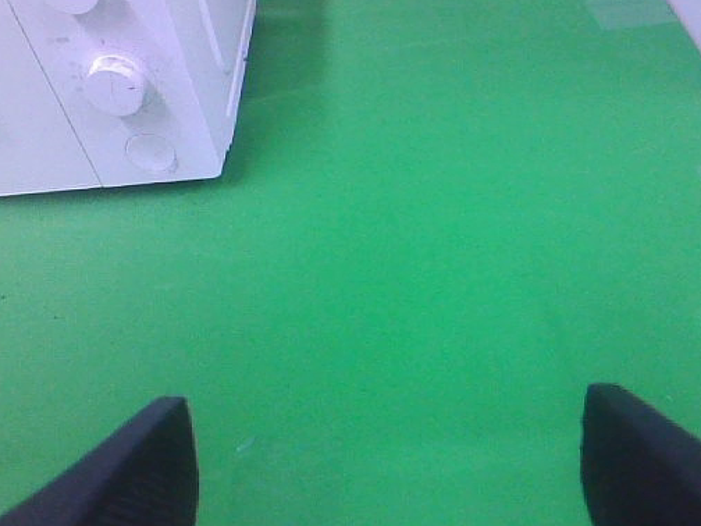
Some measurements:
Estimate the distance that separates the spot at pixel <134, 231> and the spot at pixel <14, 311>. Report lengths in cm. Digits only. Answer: 9.5
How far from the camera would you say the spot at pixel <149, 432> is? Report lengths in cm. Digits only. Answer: 10.9
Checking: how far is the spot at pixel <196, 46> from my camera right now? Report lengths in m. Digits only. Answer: 0.477
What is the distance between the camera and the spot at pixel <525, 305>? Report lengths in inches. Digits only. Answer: 17.9
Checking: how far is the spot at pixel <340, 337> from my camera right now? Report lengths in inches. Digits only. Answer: 17.5
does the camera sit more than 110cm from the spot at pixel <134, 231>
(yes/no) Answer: No.
